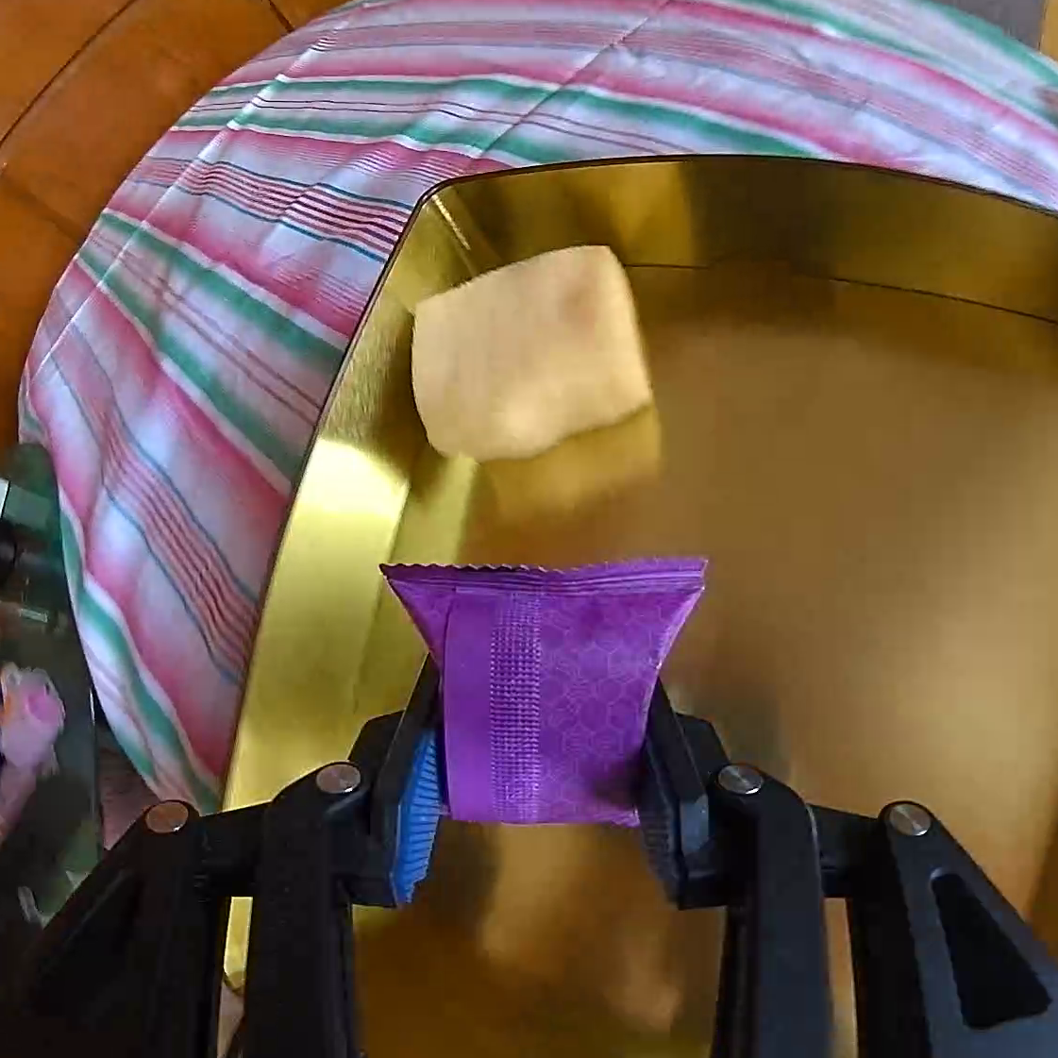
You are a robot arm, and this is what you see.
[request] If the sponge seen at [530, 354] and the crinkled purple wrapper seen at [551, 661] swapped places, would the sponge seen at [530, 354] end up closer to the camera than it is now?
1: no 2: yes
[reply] 2
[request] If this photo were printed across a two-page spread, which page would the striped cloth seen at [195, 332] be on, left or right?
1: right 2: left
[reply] 2
